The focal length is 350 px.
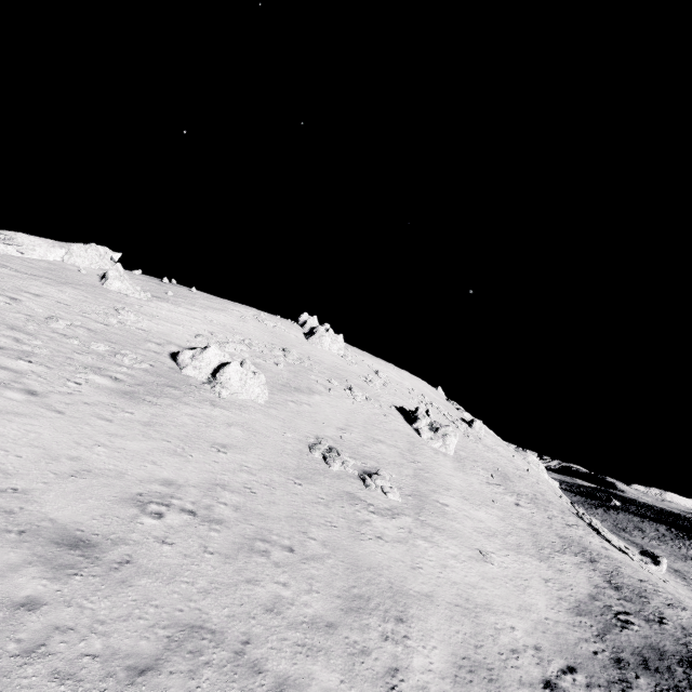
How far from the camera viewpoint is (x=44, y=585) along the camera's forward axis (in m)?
8.53

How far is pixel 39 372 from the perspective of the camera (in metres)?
17.5

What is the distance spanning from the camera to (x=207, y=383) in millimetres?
25062

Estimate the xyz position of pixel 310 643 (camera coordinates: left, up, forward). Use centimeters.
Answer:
(105, -891, 1034)

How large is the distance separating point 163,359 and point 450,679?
2472cm

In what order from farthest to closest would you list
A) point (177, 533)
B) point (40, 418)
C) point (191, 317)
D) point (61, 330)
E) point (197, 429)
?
point (191, 317), point (61, 330), point (197, 429), point (40, 418), point (177, 533)

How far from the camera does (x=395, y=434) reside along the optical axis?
116 ft

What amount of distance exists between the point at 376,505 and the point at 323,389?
17.6 m

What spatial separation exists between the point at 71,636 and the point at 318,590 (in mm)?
7348

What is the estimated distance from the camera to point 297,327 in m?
57.2

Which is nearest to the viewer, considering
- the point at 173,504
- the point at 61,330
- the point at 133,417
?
the point at 173,504

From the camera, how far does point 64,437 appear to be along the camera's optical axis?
13969 millimetres

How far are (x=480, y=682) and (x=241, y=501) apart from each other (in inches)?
428

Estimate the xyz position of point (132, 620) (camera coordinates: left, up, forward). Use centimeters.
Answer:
(537, -689, 870)

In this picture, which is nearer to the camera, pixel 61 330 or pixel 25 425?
pixel 25 425

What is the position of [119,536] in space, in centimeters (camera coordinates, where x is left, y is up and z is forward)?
(705, -594, 1077)

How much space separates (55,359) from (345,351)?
1649 inches

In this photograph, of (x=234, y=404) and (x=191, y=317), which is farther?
(x=191, y=317)

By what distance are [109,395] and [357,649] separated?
16.5 meters

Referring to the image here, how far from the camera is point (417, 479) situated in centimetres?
2761

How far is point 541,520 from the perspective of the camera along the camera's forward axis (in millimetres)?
32125

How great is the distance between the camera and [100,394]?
1814cm

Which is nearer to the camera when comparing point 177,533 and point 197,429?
point 177,533
